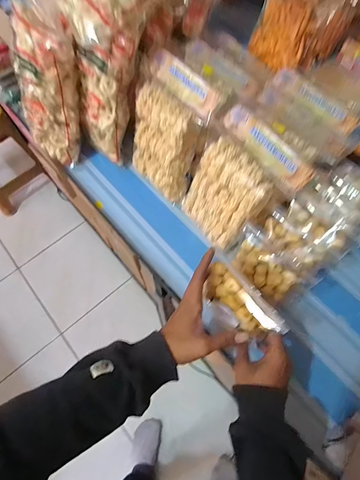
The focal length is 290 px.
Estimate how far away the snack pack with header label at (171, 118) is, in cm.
60.8
